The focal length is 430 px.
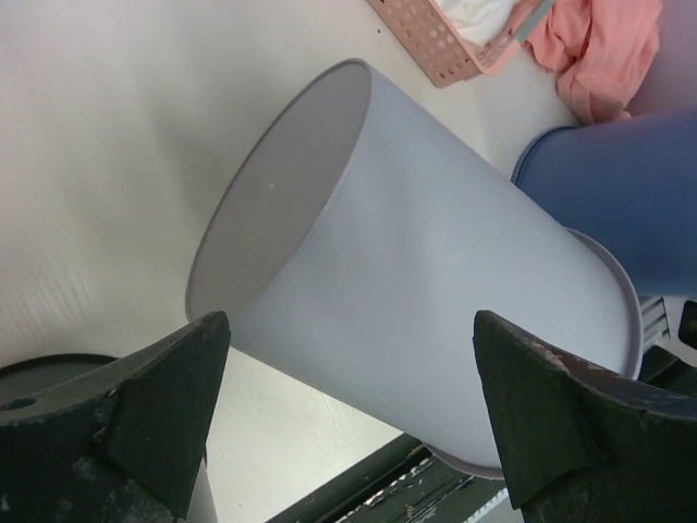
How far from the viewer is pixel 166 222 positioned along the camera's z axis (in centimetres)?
39.0

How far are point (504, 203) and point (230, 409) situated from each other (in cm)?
33.0

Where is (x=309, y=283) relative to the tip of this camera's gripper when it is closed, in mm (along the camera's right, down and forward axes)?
(-18, -9, 42)

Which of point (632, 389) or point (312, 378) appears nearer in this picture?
point (632, 389)

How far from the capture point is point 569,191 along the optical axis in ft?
1.652

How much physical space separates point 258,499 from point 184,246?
0.893ft

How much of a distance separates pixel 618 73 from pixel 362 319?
0.589 metres

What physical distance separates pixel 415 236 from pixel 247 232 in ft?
0.300

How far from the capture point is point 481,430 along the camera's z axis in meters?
0.276

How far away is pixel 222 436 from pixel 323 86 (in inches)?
13.60

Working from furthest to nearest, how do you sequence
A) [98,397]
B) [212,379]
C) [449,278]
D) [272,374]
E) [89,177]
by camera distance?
[272,374] → [89,177] → [449,278] → [212,379] → [98,397]

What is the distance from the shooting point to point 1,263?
1.113ft

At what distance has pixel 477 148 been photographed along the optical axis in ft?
1.785

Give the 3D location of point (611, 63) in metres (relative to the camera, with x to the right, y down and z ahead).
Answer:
(0.346, -0.266, 0.567)

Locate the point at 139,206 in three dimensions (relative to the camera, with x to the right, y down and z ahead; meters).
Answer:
(-0.194, -0.049, 0.381)

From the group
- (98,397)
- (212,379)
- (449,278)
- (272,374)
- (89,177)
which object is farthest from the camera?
(272,374)

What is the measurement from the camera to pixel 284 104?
43.3 centimetres

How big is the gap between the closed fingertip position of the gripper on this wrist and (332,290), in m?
0.048

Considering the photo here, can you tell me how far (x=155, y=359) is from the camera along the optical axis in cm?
9.6

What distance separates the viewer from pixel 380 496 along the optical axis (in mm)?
502

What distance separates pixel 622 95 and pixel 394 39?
1.123 feet

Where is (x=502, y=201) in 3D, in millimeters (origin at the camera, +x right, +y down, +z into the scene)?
(86, -35, 247)

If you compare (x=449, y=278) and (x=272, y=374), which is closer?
(x=449, y=278)

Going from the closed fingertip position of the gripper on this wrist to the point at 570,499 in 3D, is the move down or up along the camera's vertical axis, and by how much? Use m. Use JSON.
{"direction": "down", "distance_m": 0.028}

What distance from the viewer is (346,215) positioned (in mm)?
193

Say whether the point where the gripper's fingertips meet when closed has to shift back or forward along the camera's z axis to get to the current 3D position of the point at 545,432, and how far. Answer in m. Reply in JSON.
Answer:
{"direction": "back", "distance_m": 0.057}

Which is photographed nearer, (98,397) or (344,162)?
(98,397)
